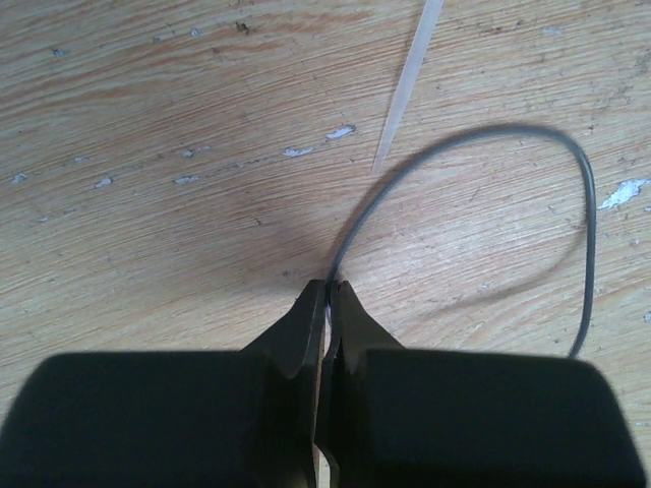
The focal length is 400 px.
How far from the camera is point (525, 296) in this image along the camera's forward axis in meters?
0.16

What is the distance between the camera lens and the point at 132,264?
0.14m

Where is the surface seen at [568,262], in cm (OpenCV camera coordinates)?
(9.6, 0.7, 15.4)

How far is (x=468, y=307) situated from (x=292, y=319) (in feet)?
0.29

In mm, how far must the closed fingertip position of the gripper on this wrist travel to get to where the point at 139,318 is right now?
67

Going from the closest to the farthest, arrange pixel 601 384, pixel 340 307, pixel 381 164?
pixel 601 384 → pixel 340 307 → pixel 381 164

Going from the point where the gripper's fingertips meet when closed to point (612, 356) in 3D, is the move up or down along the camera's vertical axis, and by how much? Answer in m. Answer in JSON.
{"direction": "down", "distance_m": 0.032}

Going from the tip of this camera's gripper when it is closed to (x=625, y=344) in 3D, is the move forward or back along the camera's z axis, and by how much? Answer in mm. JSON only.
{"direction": "forward", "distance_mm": 25}

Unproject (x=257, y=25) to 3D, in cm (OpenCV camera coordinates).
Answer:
(-1.9, -6.3, 11.4)

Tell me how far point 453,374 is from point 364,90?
10.8cm

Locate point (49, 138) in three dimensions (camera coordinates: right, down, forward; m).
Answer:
(-0.086, -0.033, 0.124)

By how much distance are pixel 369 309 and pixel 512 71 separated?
0.10 m

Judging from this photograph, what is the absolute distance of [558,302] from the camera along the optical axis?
16.2cm

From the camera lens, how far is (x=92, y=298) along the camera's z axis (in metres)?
0.15

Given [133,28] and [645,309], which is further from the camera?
[645,309]

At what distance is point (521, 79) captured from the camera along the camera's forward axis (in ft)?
0.41

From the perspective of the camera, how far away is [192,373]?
3.3 cm

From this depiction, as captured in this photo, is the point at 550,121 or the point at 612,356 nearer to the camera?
the point at 550,121

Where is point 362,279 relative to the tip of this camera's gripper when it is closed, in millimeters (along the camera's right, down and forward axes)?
(21, -5, 3)

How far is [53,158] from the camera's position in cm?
12.7

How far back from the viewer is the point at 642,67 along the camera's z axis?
4.90 inches

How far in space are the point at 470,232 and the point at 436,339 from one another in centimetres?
4.9

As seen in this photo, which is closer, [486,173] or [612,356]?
[486,173]

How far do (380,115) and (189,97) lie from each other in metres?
0.06

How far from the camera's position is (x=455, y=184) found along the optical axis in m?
0.14

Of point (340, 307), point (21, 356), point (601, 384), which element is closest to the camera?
point (601, 384)
